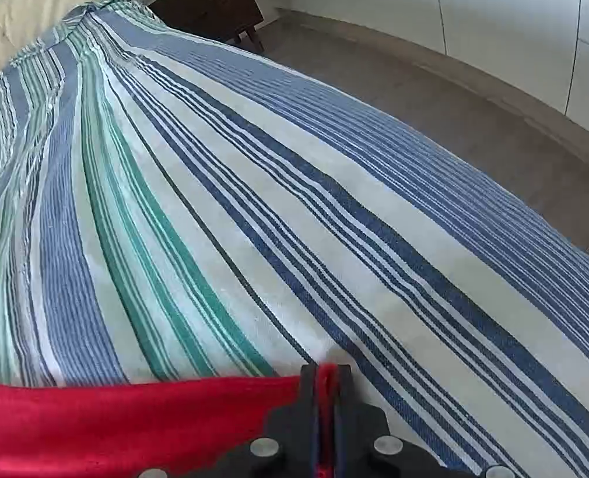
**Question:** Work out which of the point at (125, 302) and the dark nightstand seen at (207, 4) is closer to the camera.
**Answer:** The point at (125, 302)

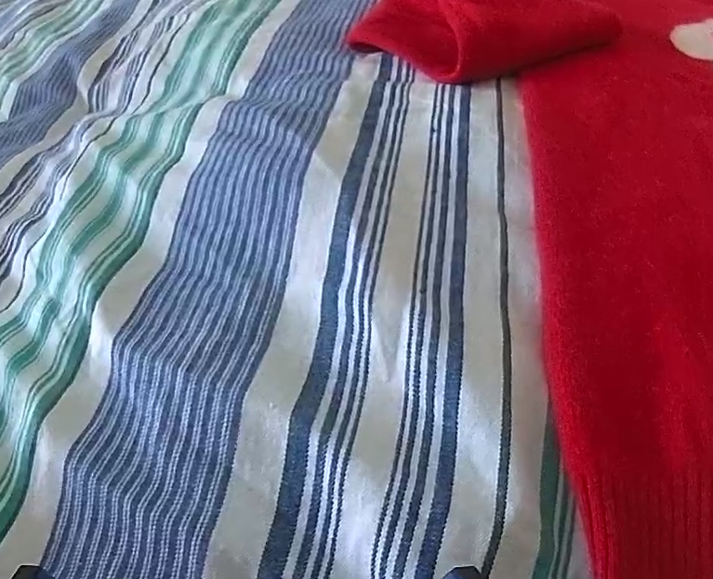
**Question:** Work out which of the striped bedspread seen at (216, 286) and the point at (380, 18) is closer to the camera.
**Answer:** The striped bedspread seen at (216, 286)

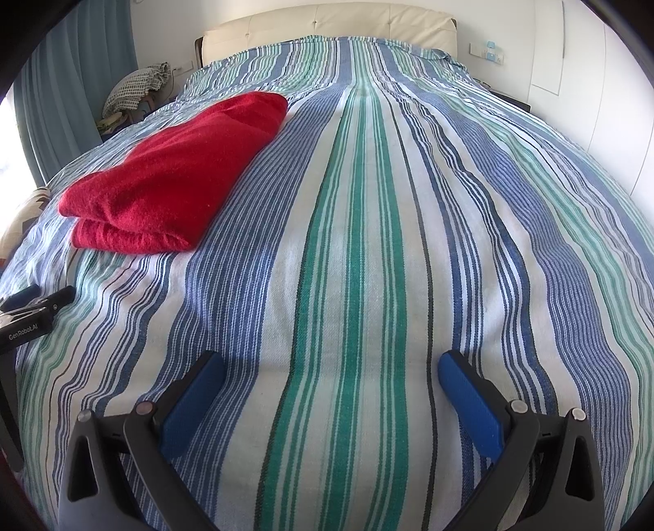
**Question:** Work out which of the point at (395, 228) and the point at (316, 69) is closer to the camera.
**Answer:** The point at (395, 228)

